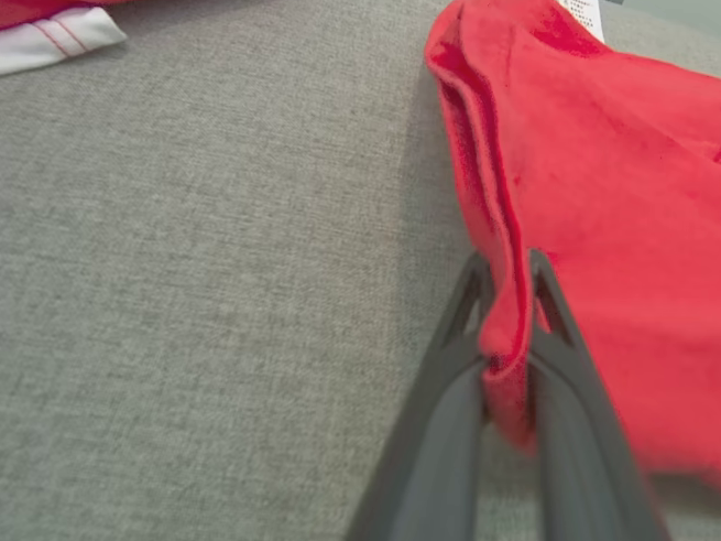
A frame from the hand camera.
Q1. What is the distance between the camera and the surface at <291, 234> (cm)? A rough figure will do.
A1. 15 centimetres

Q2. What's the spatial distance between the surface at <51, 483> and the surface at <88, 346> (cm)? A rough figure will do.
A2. 3 centimetres

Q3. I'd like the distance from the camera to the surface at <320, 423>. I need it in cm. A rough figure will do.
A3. 12 centimetres

